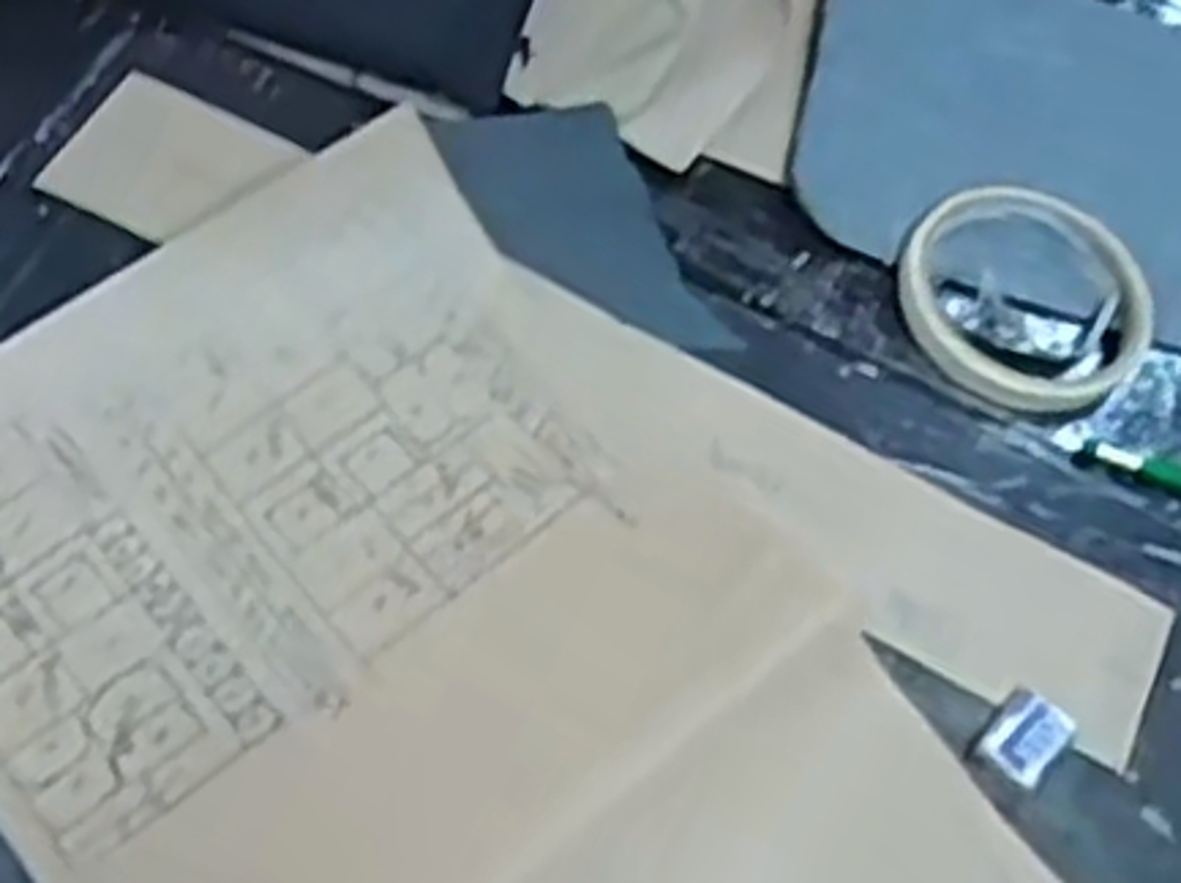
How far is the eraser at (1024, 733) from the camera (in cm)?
47.3
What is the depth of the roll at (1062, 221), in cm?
57.8
